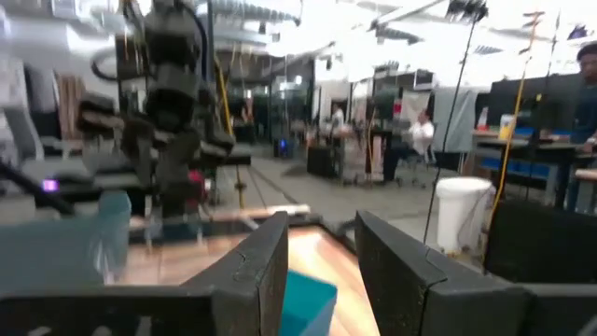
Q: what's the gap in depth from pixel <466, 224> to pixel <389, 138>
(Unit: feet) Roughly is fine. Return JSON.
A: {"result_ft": 6}
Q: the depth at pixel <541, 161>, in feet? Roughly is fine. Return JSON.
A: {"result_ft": 7}
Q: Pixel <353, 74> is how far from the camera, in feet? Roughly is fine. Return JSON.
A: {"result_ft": 17}
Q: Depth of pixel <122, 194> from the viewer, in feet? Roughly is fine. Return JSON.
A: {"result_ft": 2}
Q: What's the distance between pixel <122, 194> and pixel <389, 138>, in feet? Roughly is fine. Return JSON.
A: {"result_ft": 14}
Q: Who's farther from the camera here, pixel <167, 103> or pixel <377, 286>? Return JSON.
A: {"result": "pixel <167, 103>"}
